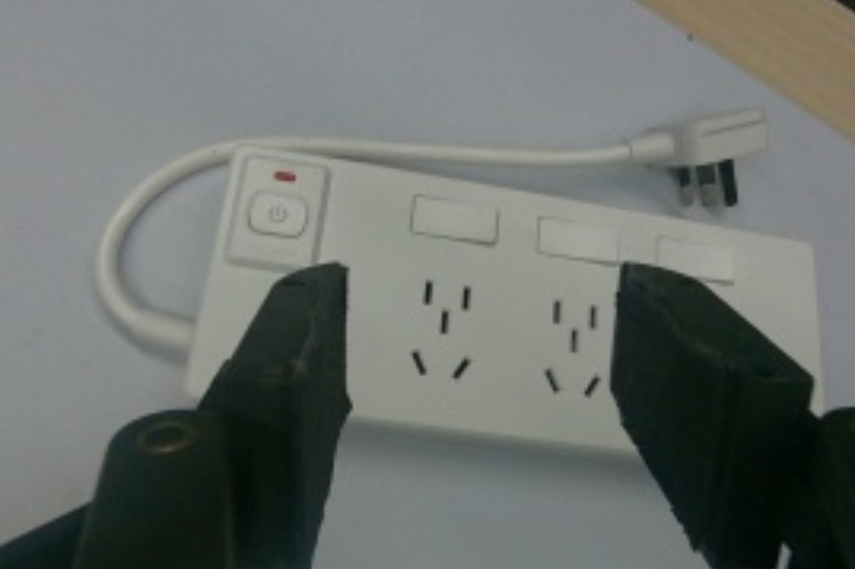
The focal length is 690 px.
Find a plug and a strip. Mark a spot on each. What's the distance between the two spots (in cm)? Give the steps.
Plug: at (707, 160), depth ~ 24.9 cm
Strip: at (373, 236), depth ~ 22.7 cm
Gap in the image plane ~ 12.2 cm
Depth gap = 24.9 - 22.7 = 2.2 cm
Straight-line distance = sqrt(gap in the image plane**2 + depth gap**2) = sqrt(12.2**2 + 2.2**2) = 12.4 cm
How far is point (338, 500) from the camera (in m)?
0.225
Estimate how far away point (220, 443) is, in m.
0.068
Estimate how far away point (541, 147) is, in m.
0.275
